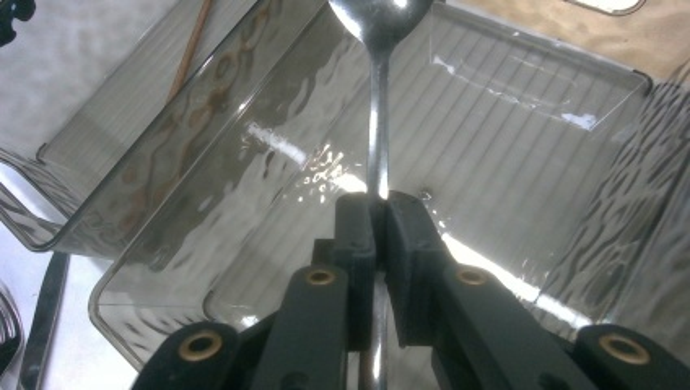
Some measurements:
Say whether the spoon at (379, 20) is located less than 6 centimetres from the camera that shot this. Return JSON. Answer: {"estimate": false}
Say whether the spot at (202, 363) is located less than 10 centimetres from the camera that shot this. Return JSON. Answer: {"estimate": true}
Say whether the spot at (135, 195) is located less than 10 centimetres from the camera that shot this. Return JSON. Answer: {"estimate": false}
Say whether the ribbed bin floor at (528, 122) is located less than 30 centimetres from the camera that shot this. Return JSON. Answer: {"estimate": true}
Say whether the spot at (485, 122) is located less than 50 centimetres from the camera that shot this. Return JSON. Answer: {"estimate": true}
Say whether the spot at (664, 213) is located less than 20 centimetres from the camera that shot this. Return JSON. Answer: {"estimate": true}
